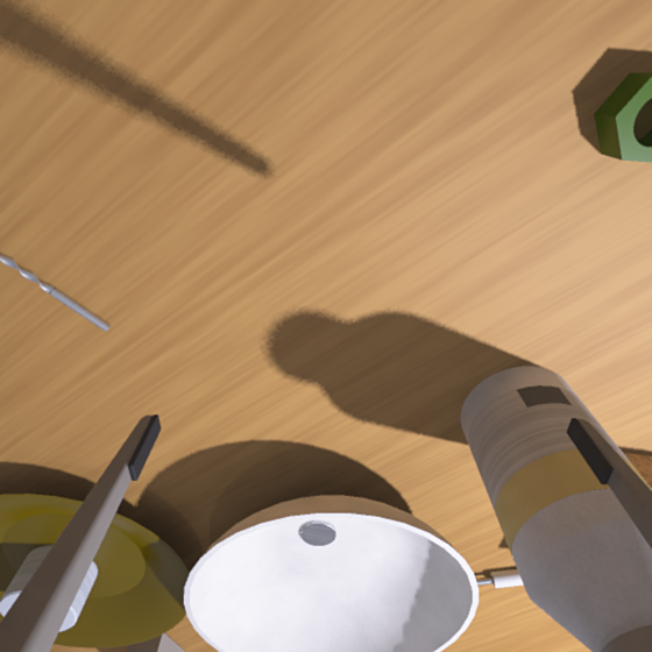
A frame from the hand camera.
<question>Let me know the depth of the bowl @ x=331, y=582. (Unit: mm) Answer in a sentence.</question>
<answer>The bowl @ x=331, y=582 has a depth from the camera of 284 millimeters.</answer>
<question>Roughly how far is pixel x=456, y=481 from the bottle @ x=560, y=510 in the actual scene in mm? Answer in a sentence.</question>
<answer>The segment joining pixel x=456, y=481 and the bottle @ x=560, y=510 has a length of 102 millimeters.</answer>
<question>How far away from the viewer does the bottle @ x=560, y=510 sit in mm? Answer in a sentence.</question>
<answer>The bottle @ x=560, y=510 has a depth from the camera of 146 millimeters.</answer>
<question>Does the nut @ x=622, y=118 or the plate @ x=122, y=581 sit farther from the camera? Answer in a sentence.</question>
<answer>Seen from the camera, of the nut @ x=622, y=118 and the plate @ x=122, y=581 the further one is the plate.</answer>
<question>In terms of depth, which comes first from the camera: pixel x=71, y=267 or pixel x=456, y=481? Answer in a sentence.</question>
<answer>When pixel x=71, y=267 and pixel x=456, y=481 are compared by distance to the camera, the closer is pixel x=71, y=267.</answer>
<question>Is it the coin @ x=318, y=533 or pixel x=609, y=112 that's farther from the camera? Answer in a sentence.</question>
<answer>Seen from the camera, of the coin @ x=318, y=533 and pixel x=609, y=112 the further one is the coin @ x=318, y=533.</answer>
